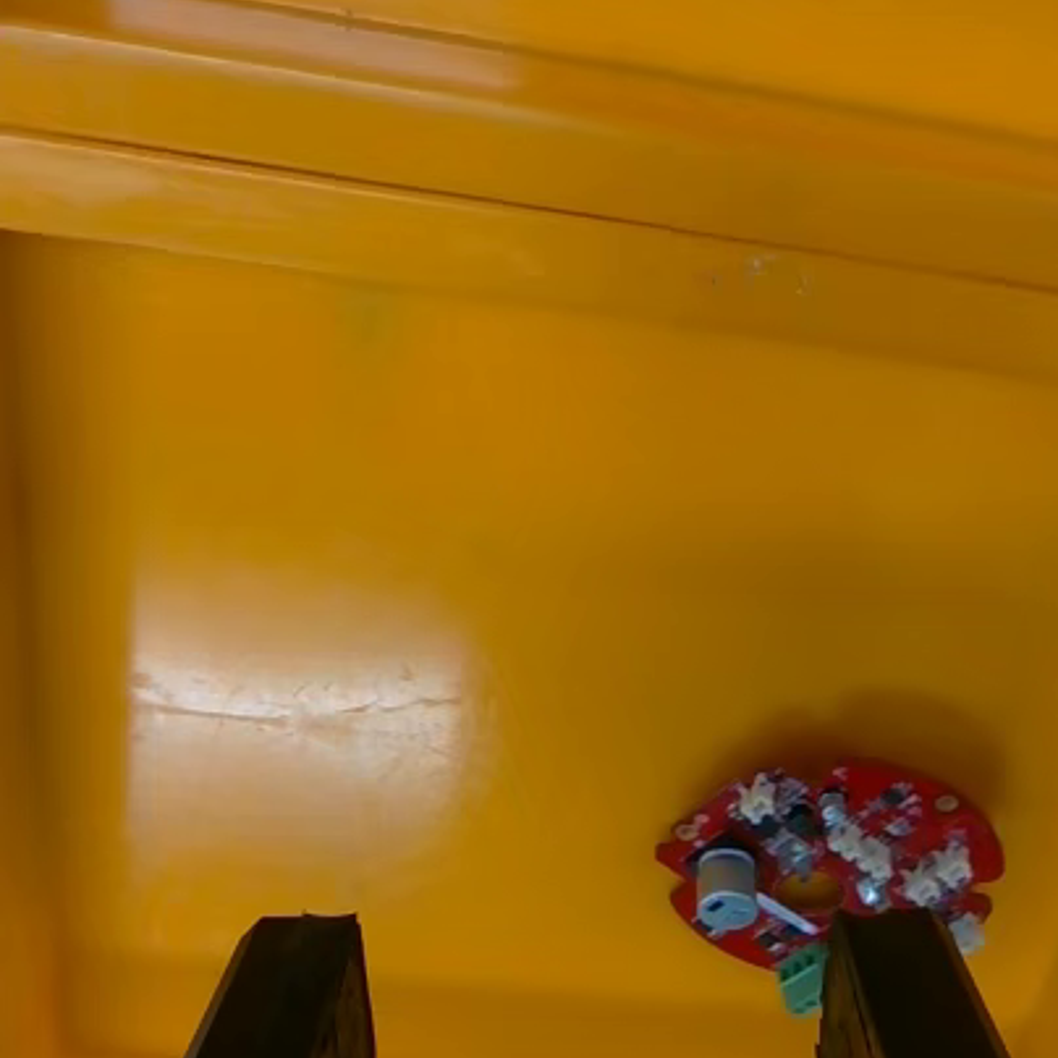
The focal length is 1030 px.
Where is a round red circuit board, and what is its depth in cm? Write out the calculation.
Position in the image: (862, 836)
Opposite edges: (681, 877), (999, 844)
Size in pixels = √((999 − 681)² + (877 − 844)²) = 320 px
Actual size ≈ 8.7 cm
Depth = focal length × actual size ÷ size in pixels = 1030 × 8.7 ÷ 320 = 28.0 cm
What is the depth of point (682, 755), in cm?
27.9
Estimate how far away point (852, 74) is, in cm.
21.1
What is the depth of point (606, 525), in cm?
25.0
